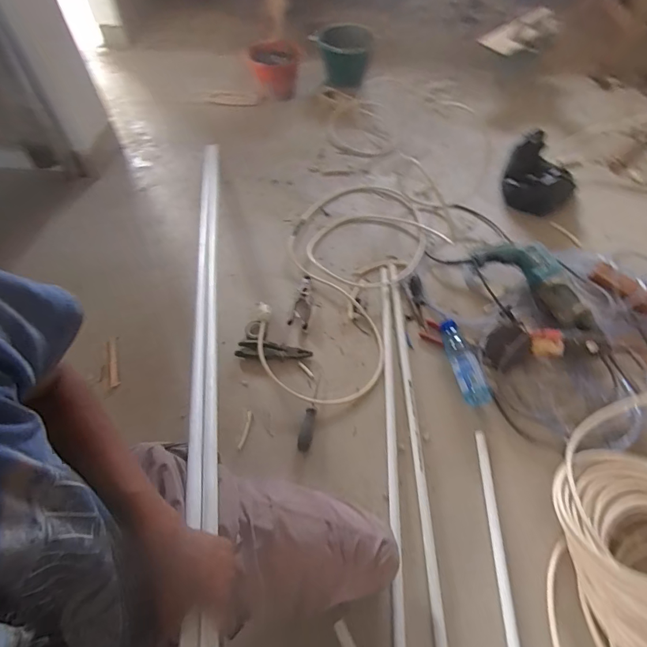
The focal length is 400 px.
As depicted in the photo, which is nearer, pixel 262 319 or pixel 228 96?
pixel 262 319

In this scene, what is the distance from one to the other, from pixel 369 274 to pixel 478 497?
0.627m

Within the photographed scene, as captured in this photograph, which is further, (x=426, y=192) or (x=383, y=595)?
(x=426, y=192)

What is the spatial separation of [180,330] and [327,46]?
1339 mm

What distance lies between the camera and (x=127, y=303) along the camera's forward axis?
108.1 cm

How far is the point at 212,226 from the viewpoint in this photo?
40.90 inches

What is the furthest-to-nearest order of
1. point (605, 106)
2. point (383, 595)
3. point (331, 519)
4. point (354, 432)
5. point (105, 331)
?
point (605, 106)
point (105, 331)
point (354, 432)
point (383, 595)
point (331, 519)

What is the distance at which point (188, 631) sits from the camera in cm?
40.8

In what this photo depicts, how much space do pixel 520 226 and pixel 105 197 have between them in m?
1.329

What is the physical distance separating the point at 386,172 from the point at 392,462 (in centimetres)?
99.9

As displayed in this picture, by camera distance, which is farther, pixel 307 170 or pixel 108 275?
pixel 307 170

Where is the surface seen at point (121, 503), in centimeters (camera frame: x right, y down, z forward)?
(-21.9, 19.6, 43.2)

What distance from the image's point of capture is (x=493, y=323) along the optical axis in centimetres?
105.3

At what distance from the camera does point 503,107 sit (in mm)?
1832

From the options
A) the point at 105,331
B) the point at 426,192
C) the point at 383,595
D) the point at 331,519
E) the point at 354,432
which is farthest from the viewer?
the point at 426,192

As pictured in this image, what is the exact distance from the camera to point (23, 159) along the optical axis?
1.341 metres

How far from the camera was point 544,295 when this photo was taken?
41.69 inches

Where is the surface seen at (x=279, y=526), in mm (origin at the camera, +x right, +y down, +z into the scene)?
(-64, 293, 573)

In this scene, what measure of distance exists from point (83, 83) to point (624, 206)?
5.946ft

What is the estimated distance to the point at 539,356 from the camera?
95.8 centimetres

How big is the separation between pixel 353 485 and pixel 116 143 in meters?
1.379

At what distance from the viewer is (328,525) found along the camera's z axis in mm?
613

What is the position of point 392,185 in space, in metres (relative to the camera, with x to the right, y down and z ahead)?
(0.239, -0.474, 1.362)
